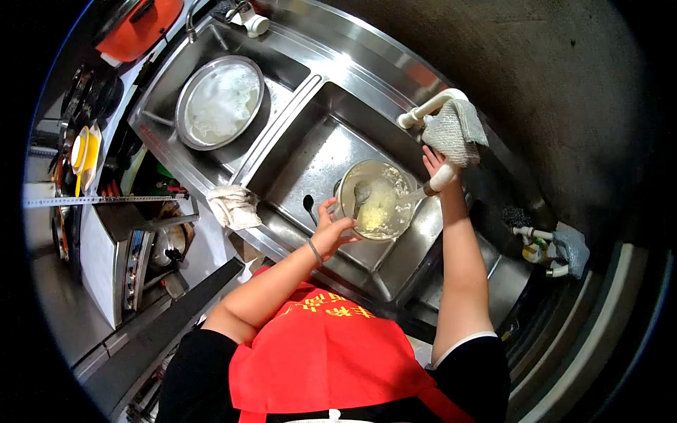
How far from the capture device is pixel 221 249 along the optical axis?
1.21 m

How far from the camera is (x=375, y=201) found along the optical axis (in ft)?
1.73

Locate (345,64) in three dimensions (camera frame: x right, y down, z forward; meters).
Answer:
(-0.018, -0.376, 0.510)

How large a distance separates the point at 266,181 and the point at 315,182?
0.587 feet

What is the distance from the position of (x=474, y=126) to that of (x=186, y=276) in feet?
5.94

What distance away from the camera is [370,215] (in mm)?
526

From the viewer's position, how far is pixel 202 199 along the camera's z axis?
0.48 meters

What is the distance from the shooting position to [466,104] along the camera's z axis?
0.22m

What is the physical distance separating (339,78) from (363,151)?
0.32 meters

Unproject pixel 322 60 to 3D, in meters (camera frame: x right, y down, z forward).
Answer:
(-0.081, -0.389, 0.501)

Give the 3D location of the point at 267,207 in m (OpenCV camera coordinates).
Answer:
(-0.302, 0.024, 0.735)

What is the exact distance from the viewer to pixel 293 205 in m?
0.76

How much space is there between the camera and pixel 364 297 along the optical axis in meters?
0.55

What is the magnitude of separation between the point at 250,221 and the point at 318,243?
226 mm

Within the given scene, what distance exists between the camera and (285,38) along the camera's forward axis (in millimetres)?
483

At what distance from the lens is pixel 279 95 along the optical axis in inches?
28.72

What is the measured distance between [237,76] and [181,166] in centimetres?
39.6

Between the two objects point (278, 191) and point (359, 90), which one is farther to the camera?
point (278, 191)

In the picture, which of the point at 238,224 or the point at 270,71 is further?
the point at 270,71

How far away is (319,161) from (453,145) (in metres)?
0.58
